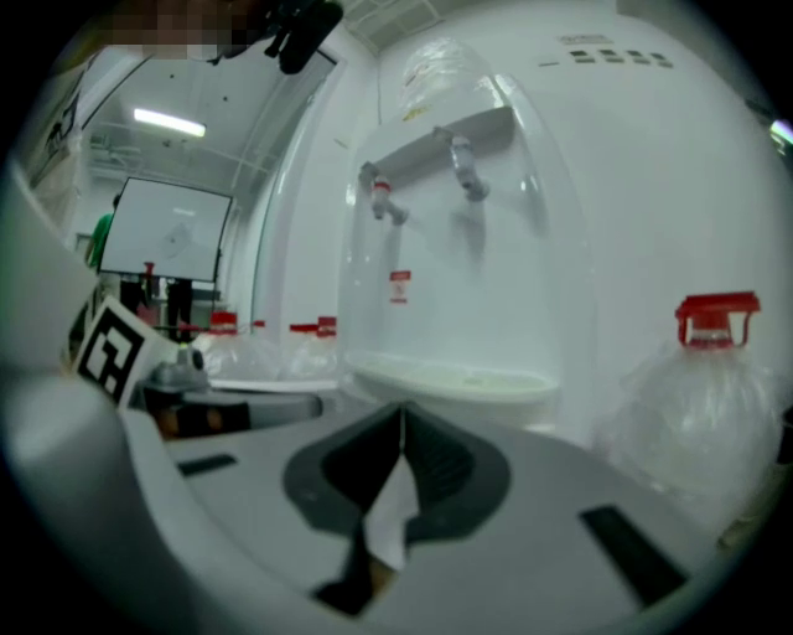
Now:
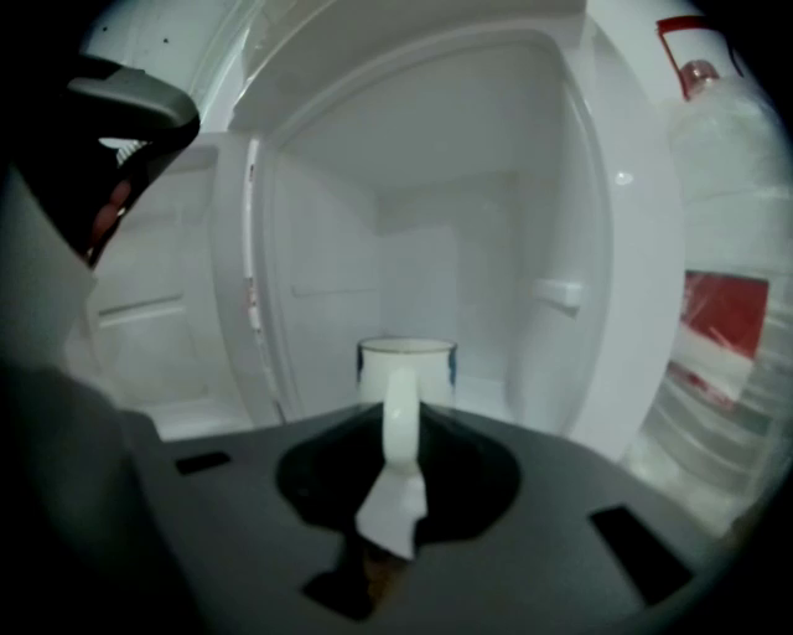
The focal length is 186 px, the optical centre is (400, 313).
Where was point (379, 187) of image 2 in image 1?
hidden
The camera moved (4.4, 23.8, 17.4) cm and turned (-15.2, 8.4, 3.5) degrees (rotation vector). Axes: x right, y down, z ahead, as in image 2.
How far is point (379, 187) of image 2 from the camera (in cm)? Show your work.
In image 1: hidden, so can't triangulate
Depth by eye ≈ 24.3 cm
